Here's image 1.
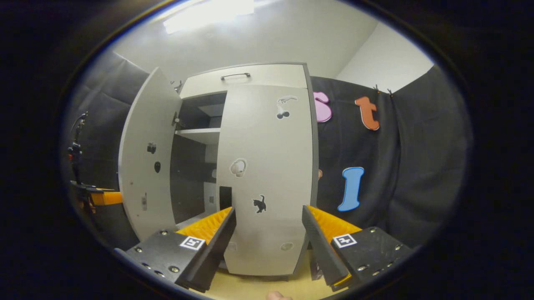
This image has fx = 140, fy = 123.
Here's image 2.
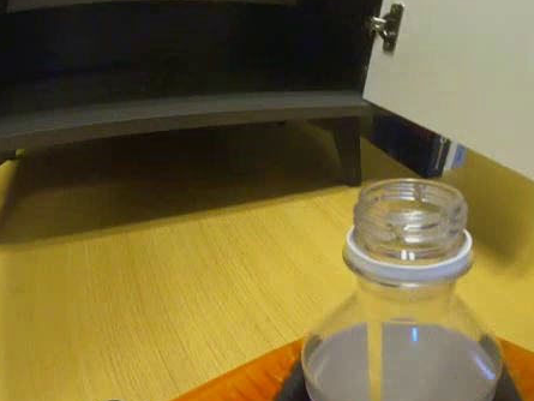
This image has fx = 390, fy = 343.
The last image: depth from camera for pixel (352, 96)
0.396 m

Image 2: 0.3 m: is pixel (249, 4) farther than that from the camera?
yes

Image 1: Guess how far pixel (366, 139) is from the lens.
0.685 m

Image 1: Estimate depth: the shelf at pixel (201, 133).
0.459 m

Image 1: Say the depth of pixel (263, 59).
1.447 m

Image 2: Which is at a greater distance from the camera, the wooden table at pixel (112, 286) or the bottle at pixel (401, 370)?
the wooden table

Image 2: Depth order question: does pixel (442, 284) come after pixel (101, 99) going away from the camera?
no

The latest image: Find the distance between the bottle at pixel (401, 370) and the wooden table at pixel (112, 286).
0.262 m

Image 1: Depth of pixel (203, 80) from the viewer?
0.437 m

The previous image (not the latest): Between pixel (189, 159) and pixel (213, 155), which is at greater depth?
pixel (213, 155)

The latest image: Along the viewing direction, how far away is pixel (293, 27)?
0.549 m

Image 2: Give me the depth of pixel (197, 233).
0.361 m

